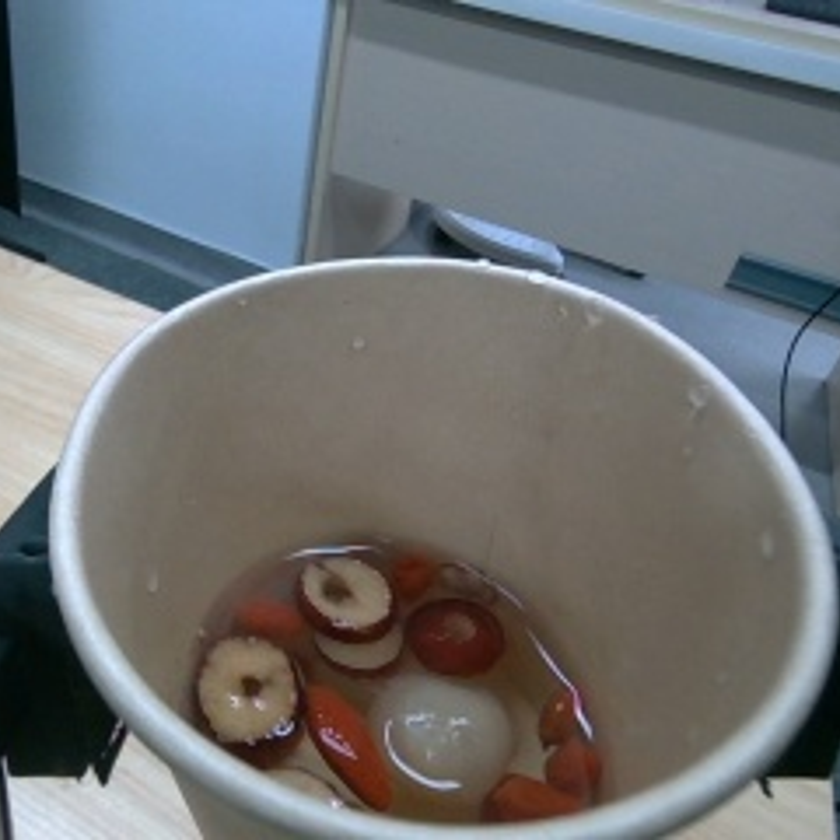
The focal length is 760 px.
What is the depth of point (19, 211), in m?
1.598
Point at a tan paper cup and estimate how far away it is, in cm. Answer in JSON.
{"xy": [428, 400], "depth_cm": 11.6}
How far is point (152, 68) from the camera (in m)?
1.588
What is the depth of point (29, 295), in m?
0.489
